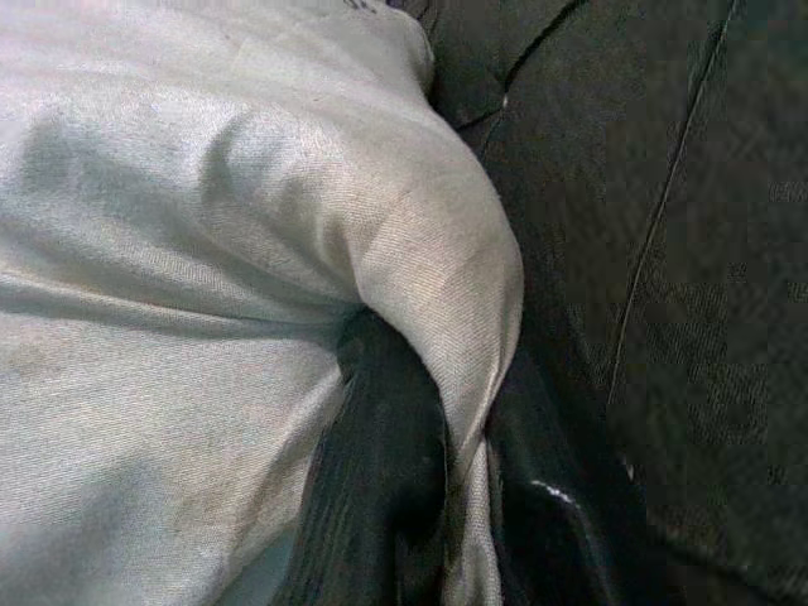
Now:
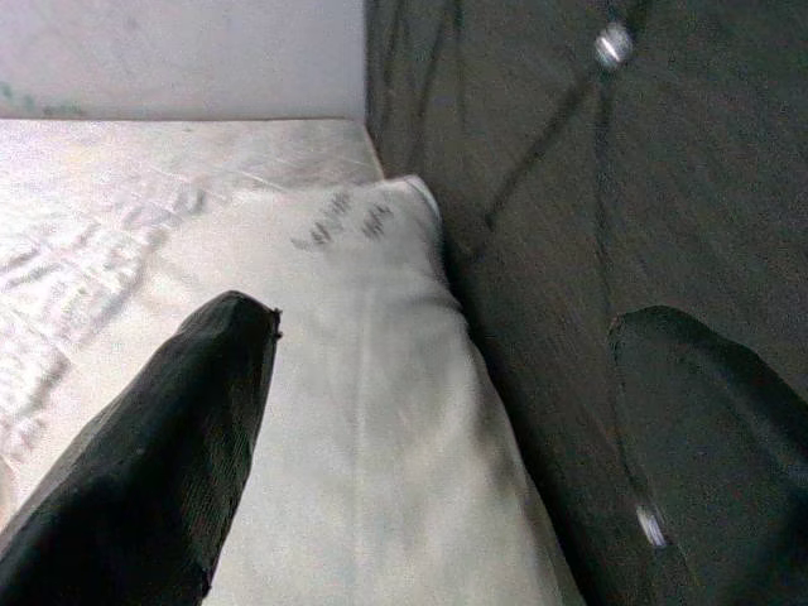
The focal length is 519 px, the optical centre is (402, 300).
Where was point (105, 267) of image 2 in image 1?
out of view
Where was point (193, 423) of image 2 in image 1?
on the gripper
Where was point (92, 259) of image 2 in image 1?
out of view
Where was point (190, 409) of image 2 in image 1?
on the gripper
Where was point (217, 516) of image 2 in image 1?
on the gripper
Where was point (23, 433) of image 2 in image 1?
out of view
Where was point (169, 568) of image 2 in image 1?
on the gripper
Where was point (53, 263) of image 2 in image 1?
out of view
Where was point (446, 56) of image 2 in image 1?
out of view
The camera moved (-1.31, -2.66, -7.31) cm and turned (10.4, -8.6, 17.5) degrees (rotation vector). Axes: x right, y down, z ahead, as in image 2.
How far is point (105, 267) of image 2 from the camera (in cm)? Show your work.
Same point in image 1: out of view, so can't triangulate
Depth by eye ~ 69.8 cm
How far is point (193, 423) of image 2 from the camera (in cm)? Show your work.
Same point in image 1: it moves with the camera, so can't triangulate
Depth by eye ~ 6.5 cm
